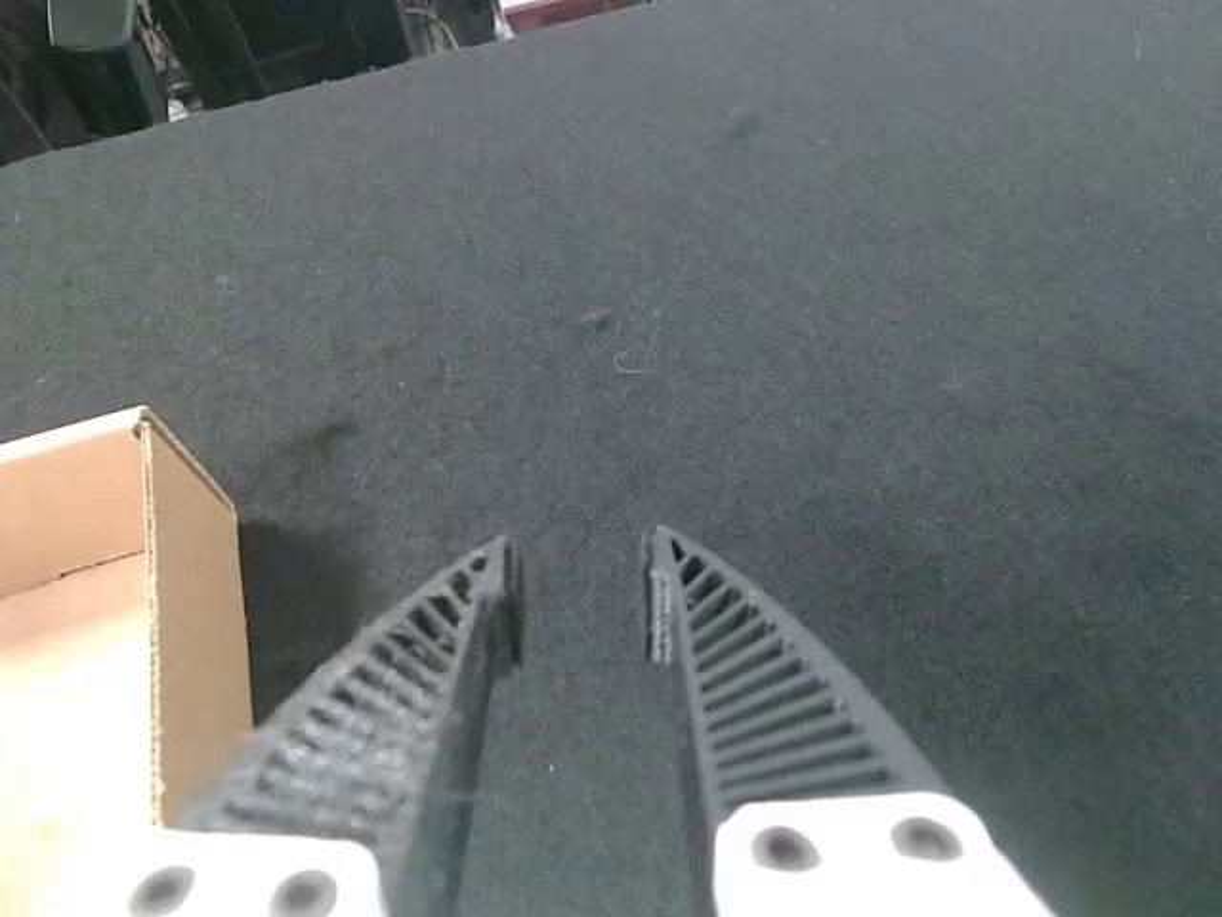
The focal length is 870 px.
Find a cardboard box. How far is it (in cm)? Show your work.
Pixel: (125, 677)
Edges: (125, 411), (125, 830)
Apparent span = 830 - 411 = 419 px
Actual span: about 9.7 cm
Distance = focal length * actual span / apparent span = 870 * 9.7 / 419 = 20.1 cm
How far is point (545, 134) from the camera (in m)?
0.329
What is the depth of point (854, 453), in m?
0.238
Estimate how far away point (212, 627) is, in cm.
20.4
